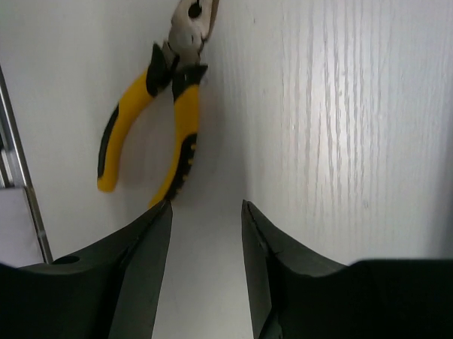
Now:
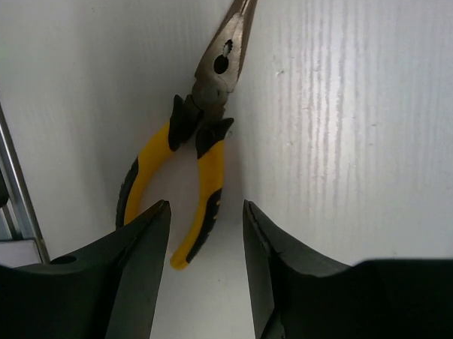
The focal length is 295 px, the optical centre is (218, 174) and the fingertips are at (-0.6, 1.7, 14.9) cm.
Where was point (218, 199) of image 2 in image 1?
[193, 143]
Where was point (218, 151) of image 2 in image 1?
[192, 94]
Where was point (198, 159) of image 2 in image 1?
[174, 102]
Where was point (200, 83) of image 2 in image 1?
[175, 29]
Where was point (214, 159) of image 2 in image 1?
[189, 102]
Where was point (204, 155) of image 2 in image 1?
[179, 98]
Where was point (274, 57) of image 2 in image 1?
[247, 5]
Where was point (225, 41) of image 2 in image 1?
out of view
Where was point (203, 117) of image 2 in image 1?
[178, 62]
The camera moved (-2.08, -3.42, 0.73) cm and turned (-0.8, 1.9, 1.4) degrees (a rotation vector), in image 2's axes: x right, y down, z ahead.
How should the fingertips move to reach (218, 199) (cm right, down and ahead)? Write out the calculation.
Match in image 1: (193, 143)
Lens distortion: small
Corrected for the turn = (193, 143) rotated by (0.8, -1.9, -1.4) degrees = (182, 139)
Disparity in y = 139 - 199 = -60 px
Pixels from centre = 139 - 174 = -35 px
Depth = (focal length · move down - pixels from centre · move ahead) / disparity = (295 · (-3.42) - (-35) · 0.73) / (-60) = (-1008.9 - (-25.55)) / (-60) = -983.35 / (-60) = 16.4 cm
Right of the camera = (x - centre x) · depth / focal length = (218 - 218) · 16.4 / 295 = 0.0 cm
Down from the camera = (y - centre y) · depth / focal length = (199 - 174) · 16.4 / 295 = 1.4 cm
Offset = (right, down, depth) - fingertips = (0.0, 1.4, 16.4) - (-0.6, 1.7, 14.9) = (0.6, -0.3, 1.5) cm
Between the fingers? maybe
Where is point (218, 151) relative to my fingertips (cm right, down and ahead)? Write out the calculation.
Match in image 1: (192, 94)
Lens distortion: small
Corrected for the turn = (192, 94) rotated by (0.8, -1.9, -1.4) degrees = (180, 90)
Disparity in y = 90 - 151 = -61 px
Pixels from centre = 90 - 174 = -84 px
Depth = (focal length · move down - pixels from centre · move ahead) / disparity = (295 · (-3.42) - (-84) · 0.73) / (-61) = (-1008.9 - (-61.32)) / (-61) = -947.58 / (-61) = 15.5 cm
Right of the camera = (x - centre x) · depth / focal length = (218 - 218) · 15.5 / 295 = 0.0 cm
Down from the camera = (y - centre y) · depth / focal length = (151 - 174) · 15.5 / 295 = -1.2 cm
Offset = (right, down, depth) - fingertips = (0.0, -1.2, 15.5) - (-0.6, 1.7, 14.9) = (0.6, -2.9, 0.6) cm
Between the fingers? no
